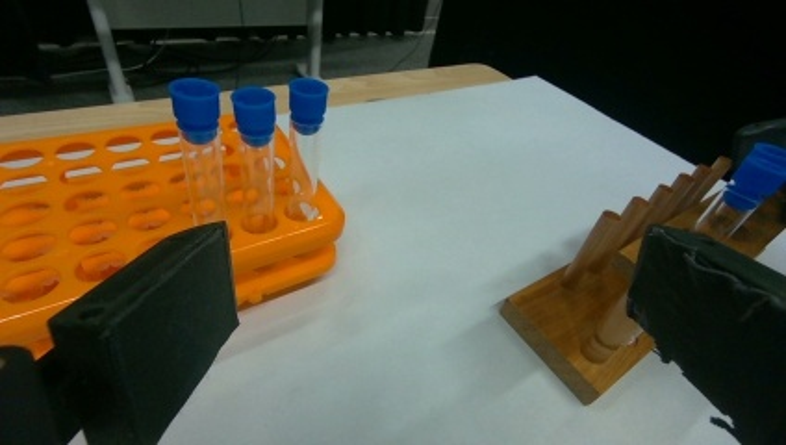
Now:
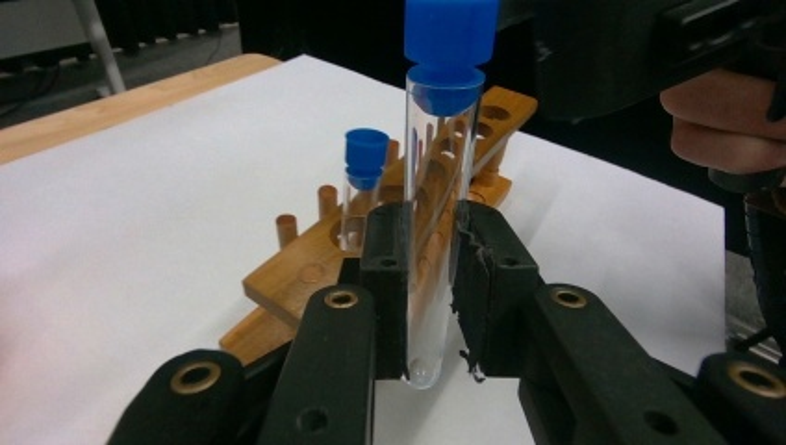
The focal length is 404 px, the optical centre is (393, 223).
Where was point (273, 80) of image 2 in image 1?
[511, 92]
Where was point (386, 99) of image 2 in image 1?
[616, 132]
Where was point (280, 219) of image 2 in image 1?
[606, 213]
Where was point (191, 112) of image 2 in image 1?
[446, 103]
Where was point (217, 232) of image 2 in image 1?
[481, 209]
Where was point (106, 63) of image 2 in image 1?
[313, 45]
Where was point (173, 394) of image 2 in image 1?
on the gripper
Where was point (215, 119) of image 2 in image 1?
[467, 114]
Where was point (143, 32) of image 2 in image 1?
[343, 25]
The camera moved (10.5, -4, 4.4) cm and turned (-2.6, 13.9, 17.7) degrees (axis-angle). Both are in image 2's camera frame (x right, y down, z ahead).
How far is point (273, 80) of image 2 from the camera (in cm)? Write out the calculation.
Same point in image 1: (511, 92)
Lens distortion: small
With the camera's turn undone = (511, 92) rotated by (2.6, -13.9, -17.7) degrees = (365, 61)
Shift in x = 365 − 273 = 92 px
Pixels from centre = 365 − 393 = -28 px
Depth = (focal length × move right − pixels from centre × move ahead) ÷ shift = (404 × 10.5 − (-28) × 4.4) ÷ 92 = (4242 − (-123.2)) ÷ 92 = 4365.2 ÷ 92 = 47.4 cm
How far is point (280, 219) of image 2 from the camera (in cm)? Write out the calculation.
Same point in image 1: (606, 213)
Lens distortion: small
With the camera's turn undone = (606, 213) rotated by (2.6, -13.9, -17.7) degrees = (481, 152)
Shift in x = 481 − 280 = 201 px
Pixels from centre = 481 − 393 = 88 px
Depth = (focal length × move right − pixels from centre × move ahead) ÷ shift = (404 × 10.5 − 88 × 4.4) ÷ 201 = (4242 − 387.2) ÷ 201 = 3854.8 ÷ 201 = 19.2 cm
